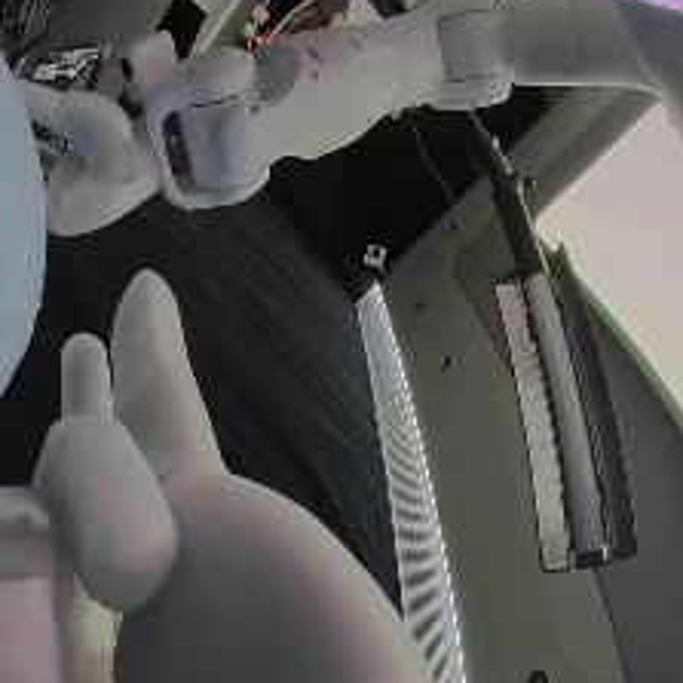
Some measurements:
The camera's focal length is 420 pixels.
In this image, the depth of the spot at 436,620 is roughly 1.49 metres.
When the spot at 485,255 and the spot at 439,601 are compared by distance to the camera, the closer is the spot at 439,601.
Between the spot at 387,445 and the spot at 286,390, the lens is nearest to the spot at 286,390.
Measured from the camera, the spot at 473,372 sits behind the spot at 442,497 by 0.30 metres.
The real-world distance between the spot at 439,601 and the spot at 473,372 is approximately 0.95 metres.
